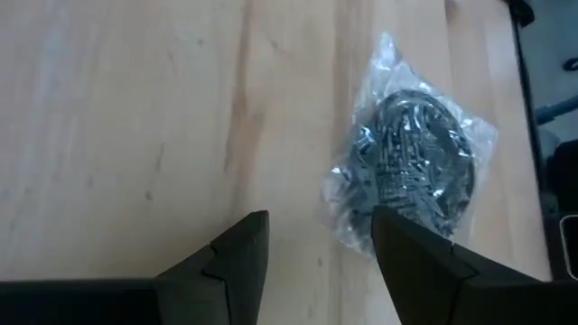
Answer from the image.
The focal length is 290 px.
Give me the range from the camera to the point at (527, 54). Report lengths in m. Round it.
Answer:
Maybe 0.25 meters.
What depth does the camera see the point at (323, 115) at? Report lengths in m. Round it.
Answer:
Somewhere near 0.13 meters.
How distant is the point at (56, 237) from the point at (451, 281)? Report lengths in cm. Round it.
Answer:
That's roughly 10 centimeters.
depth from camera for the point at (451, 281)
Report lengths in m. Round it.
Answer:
Close to 0.06 meters.
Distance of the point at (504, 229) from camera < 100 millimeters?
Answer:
No.
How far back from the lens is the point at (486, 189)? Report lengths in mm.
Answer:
The depth is 177 millimeters.
